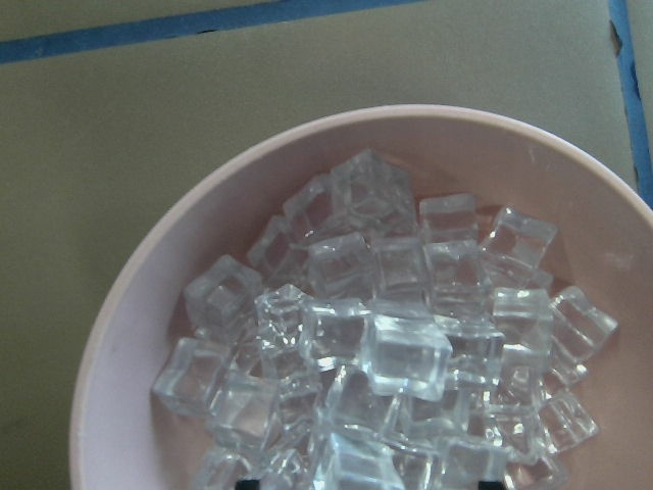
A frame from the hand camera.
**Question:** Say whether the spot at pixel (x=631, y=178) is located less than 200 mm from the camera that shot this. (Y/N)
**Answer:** N

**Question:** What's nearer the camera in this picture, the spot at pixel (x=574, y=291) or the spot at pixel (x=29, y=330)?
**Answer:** the spot at pixel (x=574, y=291)

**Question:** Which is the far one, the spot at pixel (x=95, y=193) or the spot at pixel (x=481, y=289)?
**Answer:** the spot at pixel (x=95, y=193)

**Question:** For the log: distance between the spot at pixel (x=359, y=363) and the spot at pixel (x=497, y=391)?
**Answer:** 56 mm

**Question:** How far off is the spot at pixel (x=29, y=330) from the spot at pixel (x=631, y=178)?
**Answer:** 315 mm

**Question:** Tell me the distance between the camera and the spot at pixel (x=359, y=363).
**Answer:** 174 mm

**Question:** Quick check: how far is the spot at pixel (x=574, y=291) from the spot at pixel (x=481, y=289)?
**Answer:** 42 mm

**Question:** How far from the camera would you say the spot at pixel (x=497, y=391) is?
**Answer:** 182 mm

